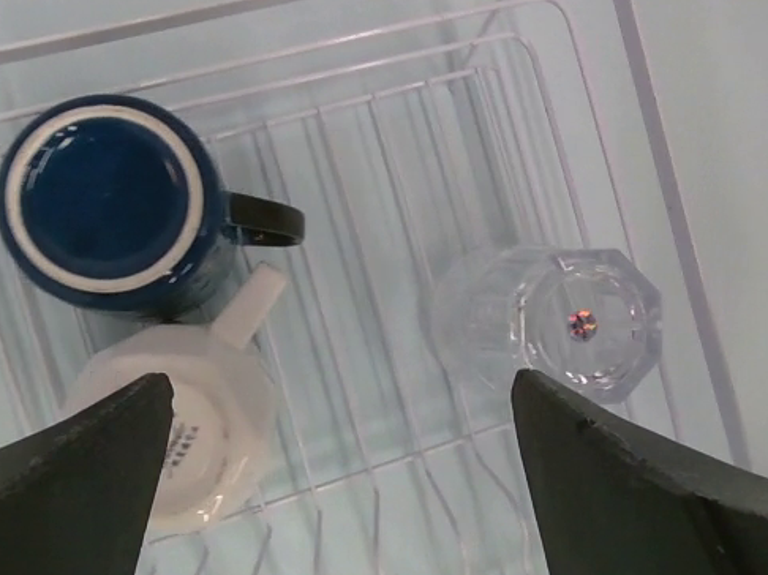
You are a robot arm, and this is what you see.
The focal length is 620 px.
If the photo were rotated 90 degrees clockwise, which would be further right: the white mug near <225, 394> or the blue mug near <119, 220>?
The blue mug.
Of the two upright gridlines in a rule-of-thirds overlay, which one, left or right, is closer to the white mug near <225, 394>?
Left.
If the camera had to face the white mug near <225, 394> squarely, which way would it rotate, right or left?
Left.
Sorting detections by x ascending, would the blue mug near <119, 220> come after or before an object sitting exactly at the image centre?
Before.
